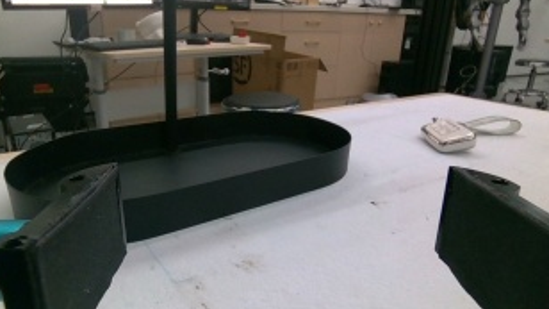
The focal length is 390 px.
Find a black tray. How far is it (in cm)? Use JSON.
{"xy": [248, 159], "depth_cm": 38.1}
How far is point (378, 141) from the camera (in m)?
0.445
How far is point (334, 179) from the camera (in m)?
0.332
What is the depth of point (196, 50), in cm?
153.5
